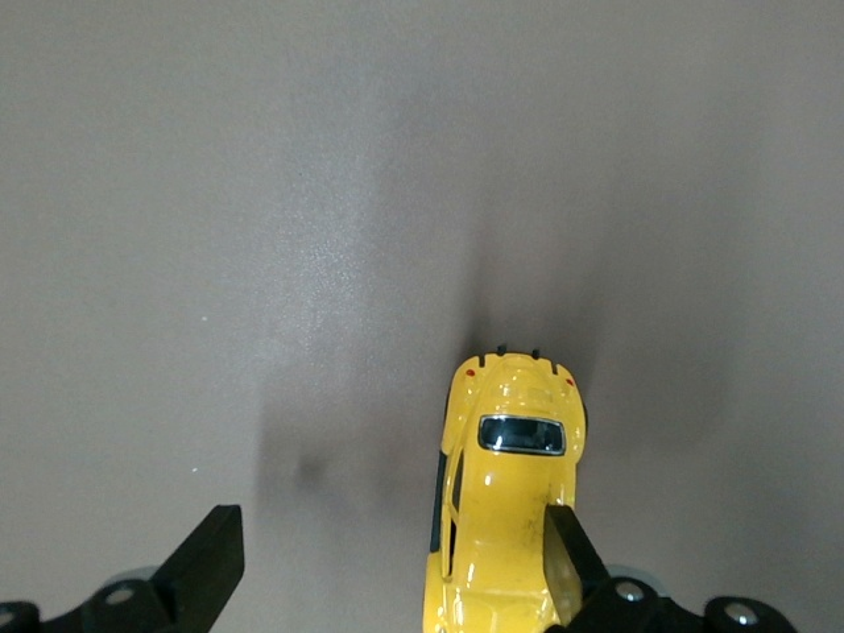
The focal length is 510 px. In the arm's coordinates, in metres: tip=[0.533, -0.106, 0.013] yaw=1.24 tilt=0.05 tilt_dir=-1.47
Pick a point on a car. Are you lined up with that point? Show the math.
Car: pixel (501, 514)
Going straight down, the gripper lands at: (401, 484)
Error right in the picture ≈ 0.034 m
Error up in the picture ≈ 0.006 m, after correcting for the viewing angle (in raw pixels, the point is below the landing spot)
Picture right, in the arm's axes = (cos(yaw), sin(yaw)) = (cos(1.24), sin(1.24)) = (0.325, 0.946)
Picture up, in the arm's axes = (-sin(yaw), cos(yaw)) = (-0.946, 0.325)
Move = error right × picture right + error up × picture up = 0.034 × (0.325, 0.946) + 0.006 × (-0.946, 0.325) = (0.005, 0.034) m
Goal = tip + move = (0.533, -0.106) + (0.005, 0.034) = (0.538, -0.072) m
Length of the move = √(0.005² + 0.034²) = 0.034 m
Lined up (within 0.02 m)? 0.034 ≥ 0.02, so no
